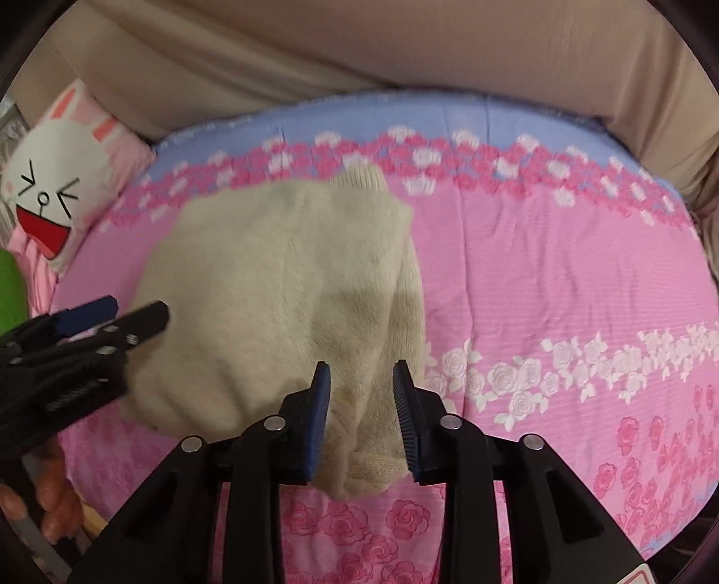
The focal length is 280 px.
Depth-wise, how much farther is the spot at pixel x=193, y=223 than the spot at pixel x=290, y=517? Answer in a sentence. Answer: The spot at pixel x=193, y=223 is 6.6 centimetres farther back.
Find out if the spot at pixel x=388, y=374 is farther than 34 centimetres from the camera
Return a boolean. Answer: false
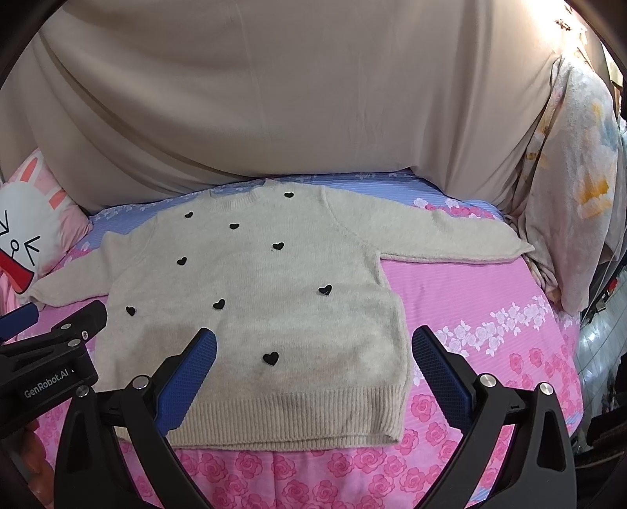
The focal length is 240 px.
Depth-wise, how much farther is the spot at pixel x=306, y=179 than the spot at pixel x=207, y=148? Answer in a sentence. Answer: The spot at pixel x=306, y=179 is 12.6 centimetres farther back.
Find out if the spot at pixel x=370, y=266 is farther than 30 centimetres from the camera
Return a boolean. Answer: true
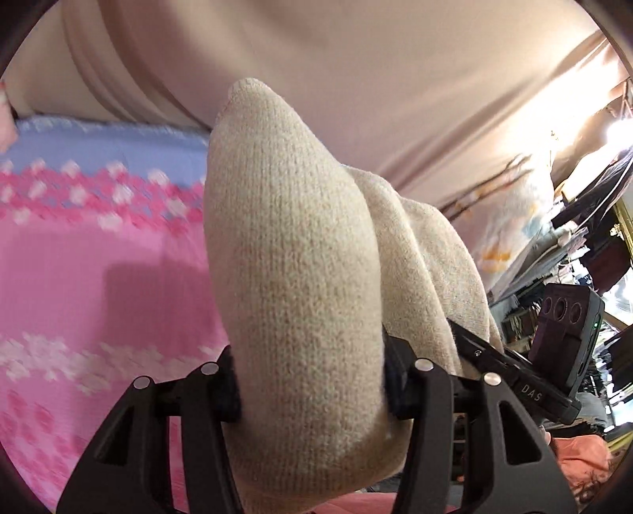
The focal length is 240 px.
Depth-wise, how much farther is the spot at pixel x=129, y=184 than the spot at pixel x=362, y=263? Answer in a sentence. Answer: The spot at pixel x=129, y=184 is 23.3 centimetres farther back.
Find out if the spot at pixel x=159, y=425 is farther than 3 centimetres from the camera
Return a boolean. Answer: true
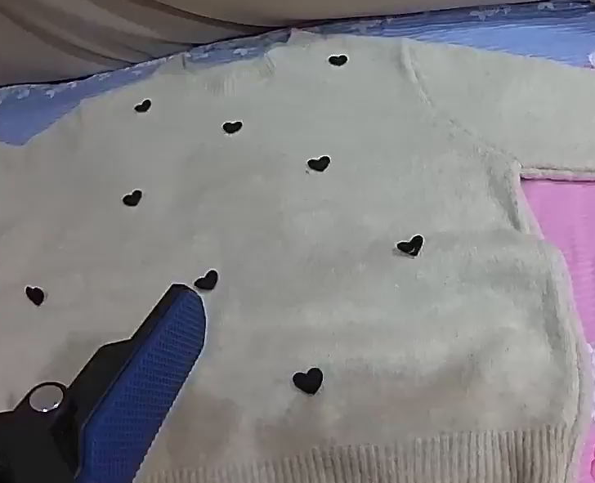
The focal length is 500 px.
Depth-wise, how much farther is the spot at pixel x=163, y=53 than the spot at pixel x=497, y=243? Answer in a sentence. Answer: The spot at pixel x=163, y=53 is 25.9 centimetres farther back.
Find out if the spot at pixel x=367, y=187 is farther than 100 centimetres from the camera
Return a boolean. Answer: false
